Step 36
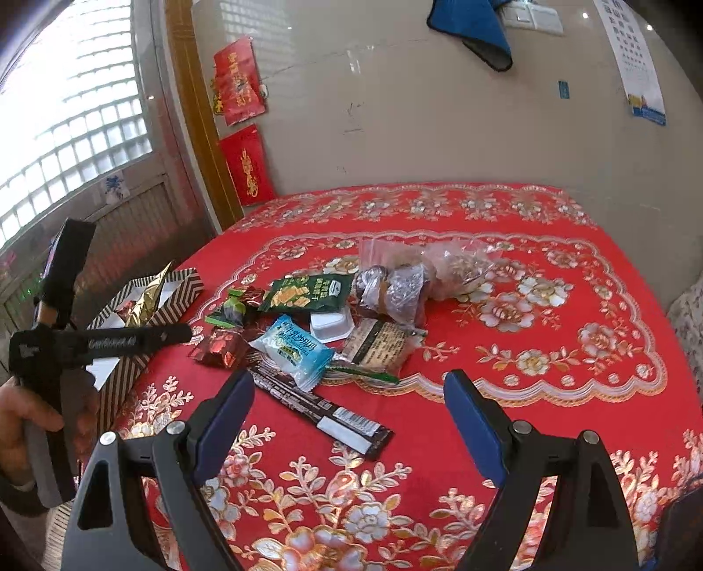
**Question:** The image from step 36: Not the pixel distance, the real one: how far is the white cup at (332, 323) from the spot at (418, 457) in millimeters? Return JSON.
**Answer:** {"value_mm": 141}

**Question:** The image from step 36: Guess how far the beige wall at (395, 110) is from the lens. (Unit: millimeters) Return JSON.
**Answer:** {"value_mm": 540}

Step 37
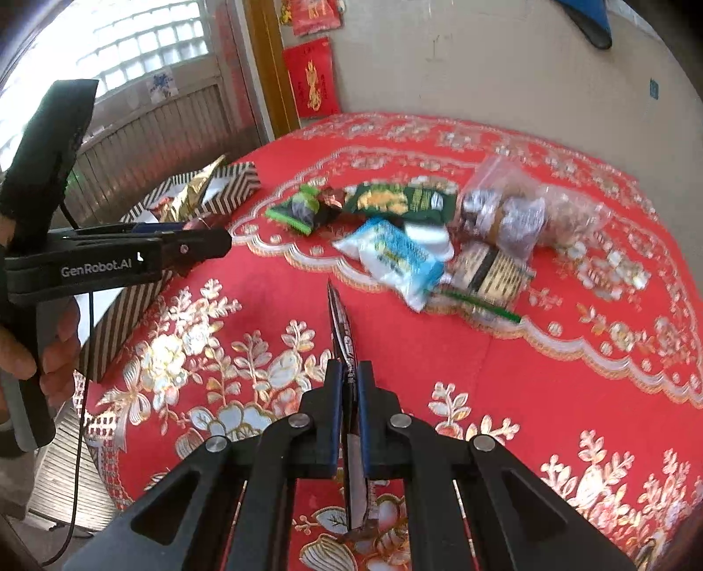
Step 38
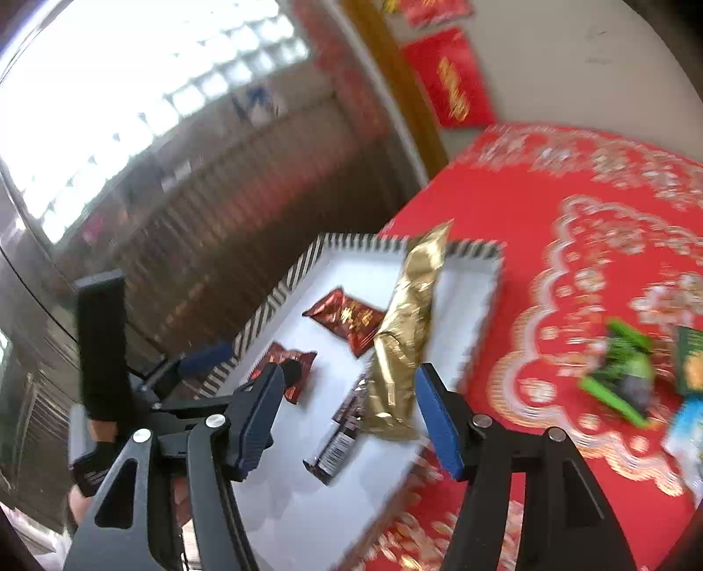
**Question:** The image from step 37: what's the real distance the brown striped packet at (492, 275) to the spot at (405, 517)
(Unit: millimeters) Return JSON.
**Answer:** {"value_mm": 152}

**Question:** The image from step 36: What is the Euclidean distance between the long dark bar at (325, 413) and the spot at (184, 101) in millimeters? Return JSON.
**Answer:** {"value_mm": 948}

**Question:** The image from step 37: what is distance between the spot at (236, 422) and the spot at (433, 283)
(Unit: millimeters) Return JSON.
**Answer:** {"value_mm": 155}

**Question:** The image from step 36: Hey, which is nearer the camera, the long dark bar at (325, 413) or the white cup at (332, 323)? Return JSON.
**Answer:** {"value": "long dark bar"}

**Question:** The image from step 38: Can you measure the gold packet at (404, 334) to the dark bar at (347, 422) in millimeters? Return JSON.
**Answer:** {"value_mm": 78}

